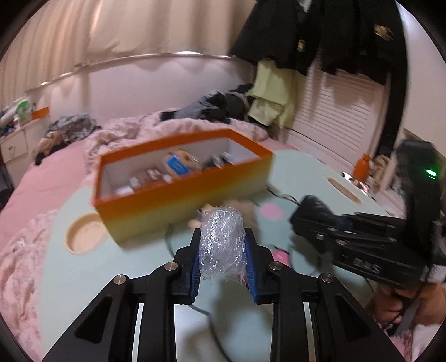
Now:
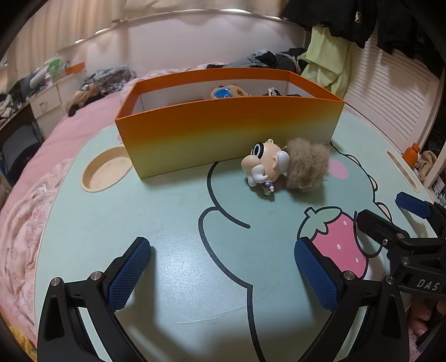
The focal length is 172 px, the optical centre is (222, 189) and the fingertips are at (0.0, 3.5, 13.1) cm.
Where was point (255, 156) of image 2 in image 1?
[197, 220]
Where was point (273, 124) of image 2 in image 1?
[213, 189]
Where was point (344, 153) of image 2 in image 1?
[281, 195]
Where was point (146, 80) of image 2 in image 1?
[110, 153]
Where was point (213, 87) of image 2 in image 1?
[165, 153]
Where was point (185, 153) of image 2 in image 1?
[146, 222]
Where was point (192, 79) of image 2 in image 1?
[148, 148]
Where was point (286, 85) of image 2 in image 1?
[227, 142]
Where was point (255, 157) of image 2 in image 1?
[197, 220]
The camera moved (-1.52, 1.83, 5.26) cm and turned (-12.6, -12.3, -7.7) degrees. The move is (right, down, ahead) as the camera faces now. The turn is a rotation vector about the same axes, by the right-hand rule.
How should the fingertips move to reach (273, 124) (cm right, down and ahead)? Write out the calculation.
In image 1: (213, 189)
Lens distortion: too large to triangulate
Depth ≈ 14.7 cm
Right of the camera ≈ 4.7 cm
Down from the camera ≈ -6.0 cm
Offset = (right, down, depth) − fingertips = (4.7, -6.0, 14.7) − (0.0, 3.5, 13.1) = (4.7, -9.5, 1.6) cm
Would the fingertips close on that exact spot? no
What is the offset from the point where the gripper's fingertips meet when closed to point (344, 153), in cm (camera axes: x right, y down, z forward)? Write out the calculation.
In image 1: (281, 195)
Lens distortion: too large to triangulate
Depth ≈ 18.9 cm
Right of the camera ≈ 16.8 cm
Down from the camera ≈ -4.9 cm
Offset = (right, down, depth) − fingertips = (16.8, -4.9, 18.9) − (0.0, 3.5, 13.1) = (16.8, -8.4, 5.8) cm
Would the fingertips close on that exact spot? no
